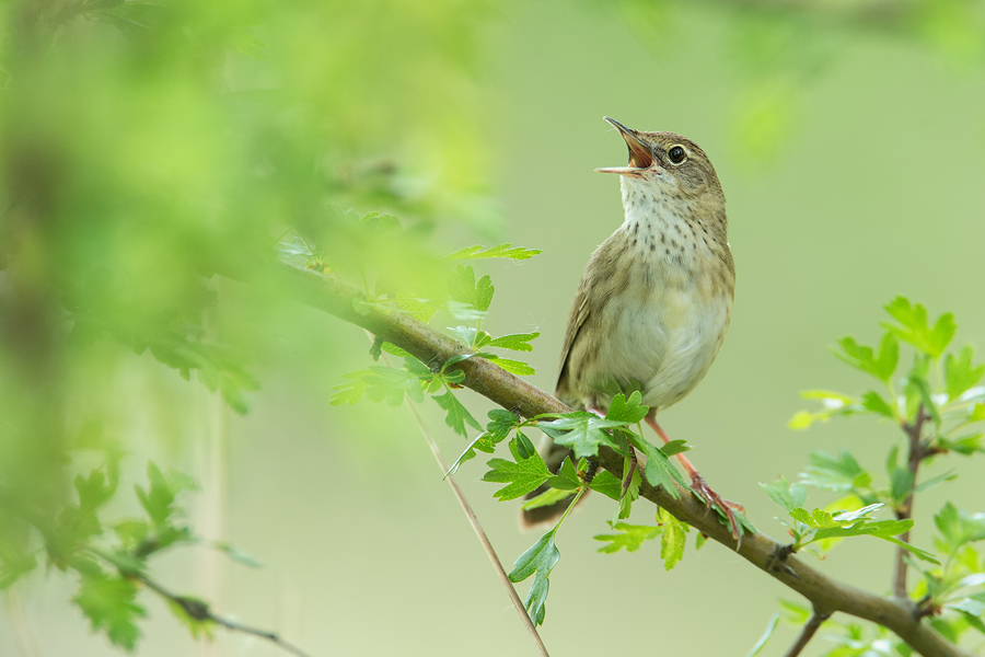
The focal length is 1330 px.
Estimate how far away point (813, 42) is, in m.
0.375
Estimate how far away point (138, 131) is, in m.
0.196
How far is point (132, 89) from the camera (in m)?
0.199
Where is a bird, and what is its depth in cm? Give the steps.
Location: (650, 295)
Edges: (561, 511), (683, 137)
Apparent size = sqrt((683 - 561)^2 + (511 - 137)^2) = 393 px
Real size: about 11.3 cm
Distance = focal length * real size / apparent size = 1330 * 11.3 / 393 = 38.2 cm
